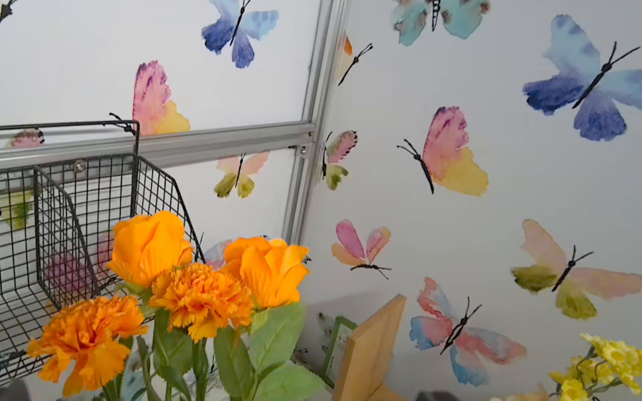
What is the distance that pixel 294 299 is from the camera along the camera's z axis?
13.65 inches

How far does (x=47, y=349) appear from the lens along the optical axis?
0.234 metres

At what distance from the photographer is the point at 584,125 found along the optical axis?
574 mm

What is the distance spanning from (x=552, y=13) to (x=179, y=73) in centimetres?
45.1

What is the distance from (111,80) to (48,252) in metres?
0.197

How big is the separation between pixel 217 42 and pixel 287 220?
372 millimetres

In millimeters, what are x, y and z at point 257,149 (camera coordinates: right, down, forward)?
(-104, -76, 652)

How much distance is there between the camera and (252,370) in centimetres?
31.3

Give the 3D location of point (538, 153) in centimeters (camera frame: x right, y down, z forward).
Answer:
(26.4, -5.9, 60.6)

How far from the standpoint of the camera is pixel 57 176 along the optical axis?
0.383 meters

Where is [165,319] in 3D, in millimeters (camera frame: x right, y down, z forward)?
(-117, 85, 299)

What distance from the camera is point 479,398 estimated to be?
717 mm

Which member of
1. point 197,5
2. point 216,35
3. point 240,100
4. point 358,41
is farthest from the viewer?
point 358,41

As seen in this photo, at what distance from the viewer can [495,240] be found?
2.171 ft

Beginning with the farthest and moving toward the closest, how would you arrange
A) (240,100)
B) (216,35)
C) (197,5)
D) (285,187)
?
(285,187)
(240,100)
(216,35)
(197,5)

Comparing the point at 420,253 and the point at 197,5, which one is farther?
the point at 420,253

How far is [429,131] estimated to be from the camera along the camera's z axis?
67.6 centimetres

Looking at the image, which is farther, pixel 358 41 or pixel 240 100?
pixel 358 41

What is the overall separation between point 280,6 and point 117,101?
0.289m

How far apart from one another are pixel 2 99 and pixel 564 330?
0.719 metres

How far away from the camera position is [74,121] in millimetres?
373

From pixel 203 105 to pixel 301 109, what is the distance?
8.90 inches

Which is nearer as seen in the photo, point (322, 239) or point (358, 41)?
point (358, 41)
